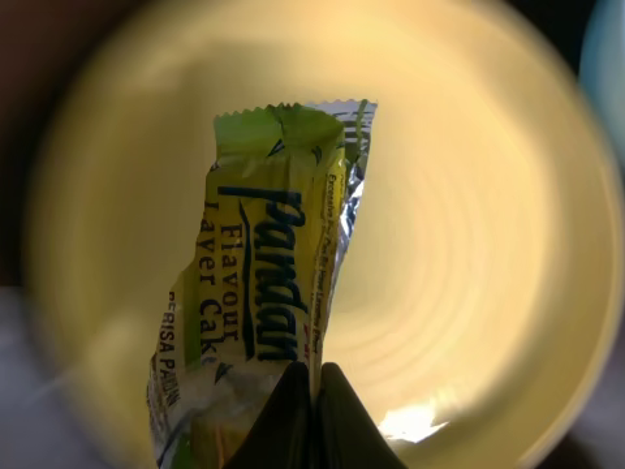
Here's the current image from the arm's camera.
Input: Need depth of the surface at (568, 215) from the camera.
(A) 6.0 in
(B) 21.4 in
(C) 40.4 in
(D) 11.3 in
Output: (A)
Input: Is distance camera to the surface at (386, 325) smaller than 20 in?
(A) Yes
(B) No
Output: (A)
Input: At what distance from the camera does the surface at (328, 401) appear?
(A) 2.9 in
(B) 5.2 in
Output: (A)
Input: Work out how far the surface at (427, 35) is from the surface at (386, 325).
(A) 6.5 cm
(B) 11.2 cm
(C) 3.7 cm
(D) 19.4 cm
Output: (B)
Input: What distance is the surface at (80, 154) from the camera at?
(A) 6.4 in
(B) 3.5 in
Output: (A)
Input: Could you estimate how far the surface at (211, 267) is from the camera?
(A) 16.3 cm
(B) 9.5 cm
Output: (B)
